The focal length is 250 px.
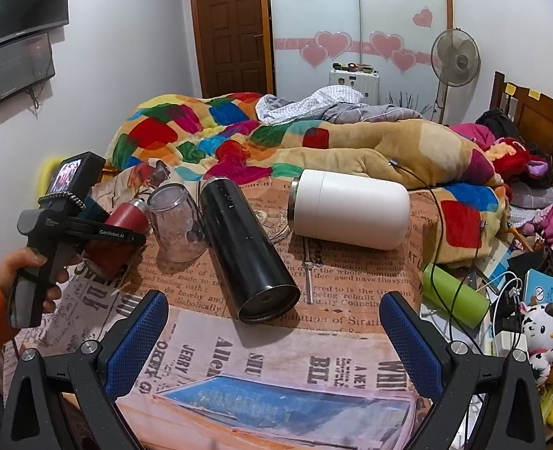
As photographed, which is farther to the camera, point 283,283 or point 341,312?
point 341,312

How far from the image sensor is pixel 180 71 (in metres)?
2.214

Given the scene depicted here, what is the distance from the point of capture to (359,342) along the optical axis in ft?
0.735

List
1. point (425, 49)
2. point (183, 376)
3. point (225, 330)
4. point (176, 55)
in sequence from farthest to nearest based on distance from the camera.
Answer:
point (176, 55)
point (425, 49)
point (225, 330)
point (183, 376)

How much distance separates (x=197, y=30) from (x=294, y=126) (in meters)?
2.451

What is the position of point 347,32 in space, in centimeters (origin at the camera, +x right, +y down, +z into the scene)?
(56.8, -152.1, 150.8)

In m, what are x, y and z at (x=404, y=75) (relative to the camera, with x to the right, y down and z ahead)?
(1.061, -1.226, 1.621)

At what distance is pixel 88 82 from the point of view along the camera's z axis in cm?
110.1

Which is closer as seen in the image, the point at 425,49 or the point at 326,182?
the point at 326,182

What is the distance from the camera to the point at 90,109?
118.9 centimetres

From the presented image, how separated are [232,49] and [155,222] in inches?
108.26

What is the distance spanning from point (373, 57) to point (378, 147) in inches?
62.75

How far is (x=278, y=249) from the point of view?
0.322m

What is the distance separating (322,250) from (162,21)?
8.783 ft

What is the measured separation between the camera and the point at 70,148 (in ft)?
3.575

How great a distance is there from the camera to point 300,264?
0.992ft

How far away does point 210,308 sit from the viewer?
0.870ft

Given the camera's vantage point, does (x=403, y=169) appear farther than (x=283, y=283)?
Yes

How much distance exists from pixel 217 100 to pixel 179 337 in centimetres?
106.7

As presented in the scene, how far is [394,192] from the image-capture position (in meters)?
0.260

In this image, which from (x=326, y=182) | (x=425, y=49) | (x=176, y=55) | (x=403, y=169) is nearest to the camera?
(x=326, y=182)

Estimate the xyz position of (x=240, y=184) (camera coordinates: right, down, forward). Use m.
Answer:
(-0.087, -0.098, 0.607)

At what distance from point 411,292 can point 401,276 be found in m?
0.025
